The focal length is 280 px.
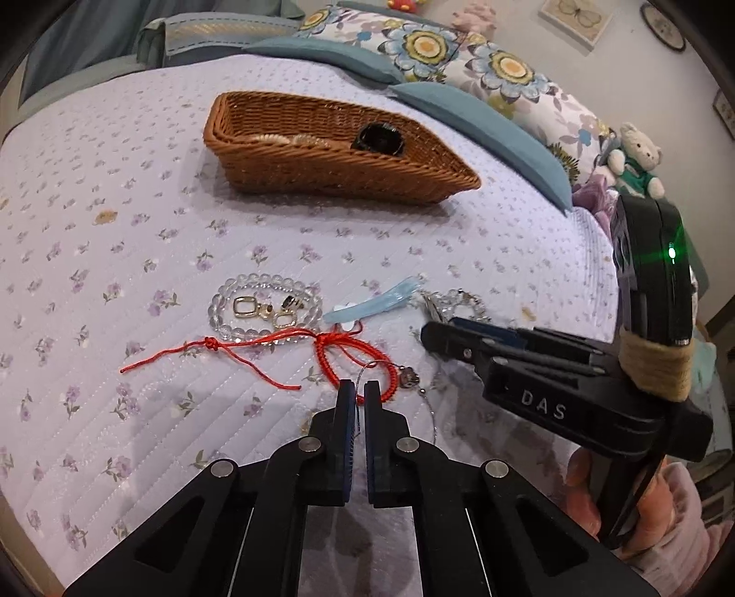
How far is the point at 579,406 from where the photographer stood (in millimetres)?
74

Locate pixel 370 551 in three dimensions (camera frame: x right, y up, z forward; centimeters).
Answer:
(0.4, -10.8, 9.6)

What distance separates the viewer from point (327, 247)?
21.1 centimetres

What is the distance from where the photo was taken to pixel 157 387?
0.107 meters

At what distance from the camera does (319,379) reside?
0.474ft

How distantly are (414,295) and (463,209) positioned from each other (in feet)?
0.690

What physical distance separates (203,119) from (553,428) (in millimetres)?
489

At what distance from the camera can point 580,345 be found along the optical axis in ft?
0.458

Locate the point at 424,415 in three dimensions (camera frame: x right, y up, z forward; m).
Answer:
(0.035, -0.057, 0.150)

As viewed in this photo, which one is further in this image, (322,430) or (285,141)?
(285,141)

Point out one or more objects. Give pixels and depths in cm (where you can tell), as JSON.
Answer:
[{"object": "red cord bracelet", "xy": [363, 354]}, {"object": "teddy bear", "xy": [636, 156]}, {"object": "blue hair clip", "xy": [372, 303], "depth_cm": 18.4}, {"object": "clear bead bracelet", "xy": [264, 306]}]

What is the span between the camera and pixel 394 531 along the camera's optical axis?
0.344 ft

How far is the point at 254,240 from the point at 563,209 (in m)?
0.828

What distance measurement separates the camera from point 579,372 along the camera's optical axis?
9.8 centimetres

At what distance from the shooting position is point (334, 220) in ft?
0.773

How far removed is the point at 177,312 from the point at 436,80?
1.093 m

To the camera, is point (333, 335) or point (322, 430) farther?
point (333, 335)

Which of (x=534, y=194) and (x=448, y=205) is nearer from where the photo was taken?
(x=448, y=205)
